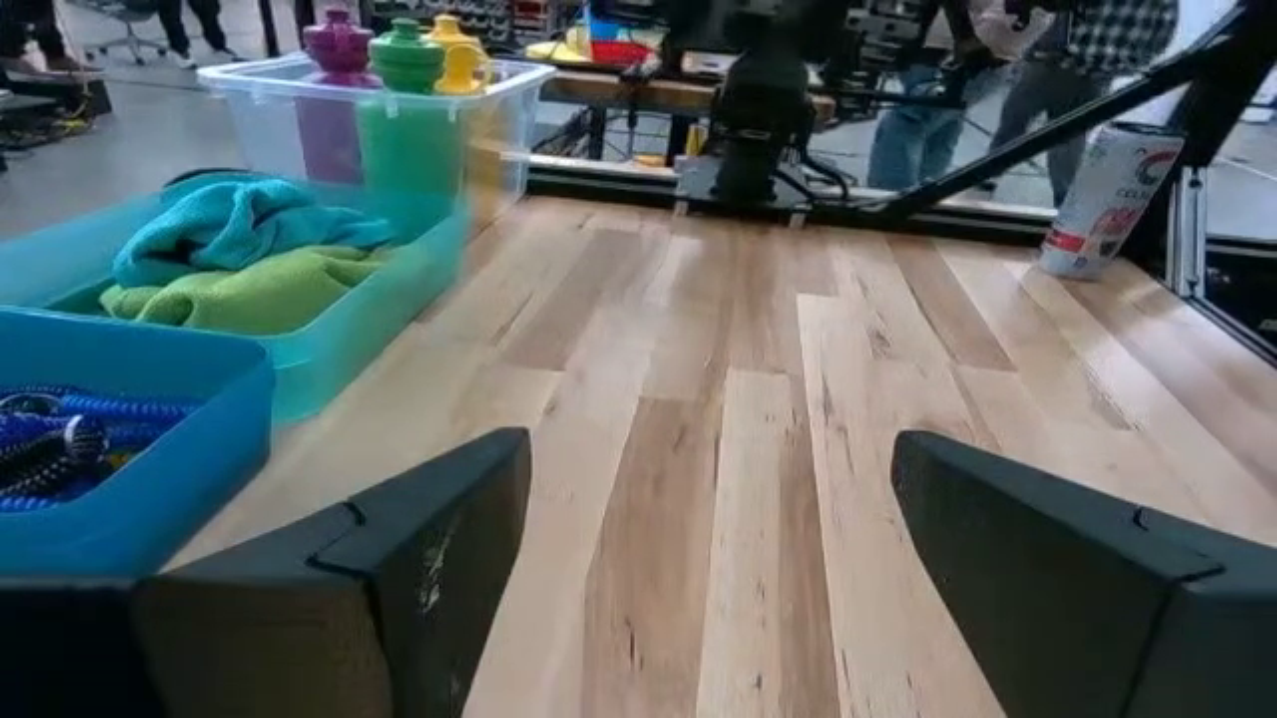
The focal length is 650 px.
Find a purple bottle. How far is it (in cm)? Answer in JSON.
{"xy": [334, 40], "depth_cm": 57.7}
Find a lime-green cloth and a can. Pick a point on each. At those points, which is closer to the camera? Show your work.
Lime-green cloth: at (260, 300), depth ≈ 40.1 cm
Can: at (1132, 152), depth ≈ 63.6 cm
Compare the depths: 40.1 < 63.6
Closer to the camera: lime-green cloth
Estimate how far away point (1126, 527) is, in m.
0.073
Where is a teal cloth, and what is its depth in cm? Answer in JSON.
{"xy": [242, 220], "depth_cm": 44.7}
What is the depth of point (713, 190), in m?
0.754
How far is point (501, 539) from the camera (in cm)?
8.9
